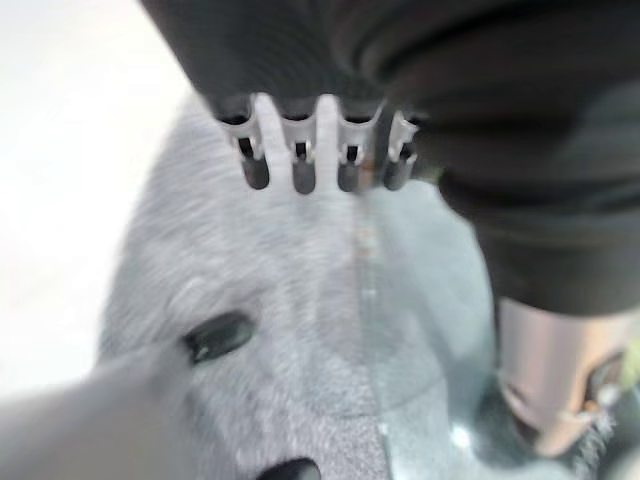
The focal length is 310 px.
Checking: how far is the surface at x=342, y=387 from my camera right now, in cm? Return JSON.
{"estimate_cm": 62.8}
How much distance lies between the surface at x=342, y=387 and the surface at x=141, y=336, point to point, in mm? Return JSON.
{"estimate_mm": 393}
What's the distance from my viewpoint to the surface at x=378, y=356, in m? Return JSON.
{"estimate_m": 0.657}
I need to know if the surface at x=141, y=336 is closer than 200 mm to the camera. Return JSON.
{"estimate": false}
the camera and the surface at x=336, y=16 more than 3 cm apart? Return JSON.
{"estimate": true}
